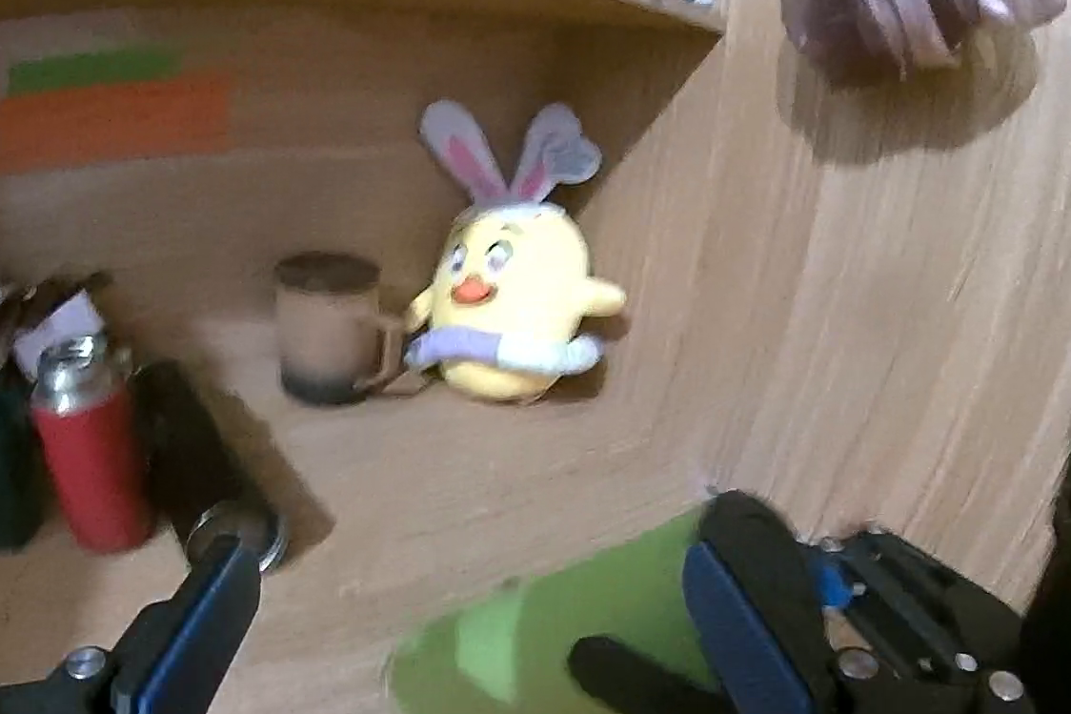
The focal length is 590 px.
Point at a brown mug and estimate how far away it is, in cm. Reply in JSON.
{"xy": [325, 331], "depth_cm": 45.9}
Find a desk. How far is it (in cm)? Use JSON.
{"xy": [454, 473], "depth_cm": 43.7}
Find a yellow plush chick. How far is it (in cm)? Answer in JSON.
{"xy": [511, 311], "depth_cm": 47.6}
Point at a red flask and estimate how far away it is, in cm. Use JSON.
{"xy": [88, 455], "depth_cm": 27.0}
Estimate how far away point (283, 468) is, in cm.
41.6
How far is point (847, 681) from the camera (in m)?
0.061
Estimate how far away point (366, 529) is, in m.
0.369
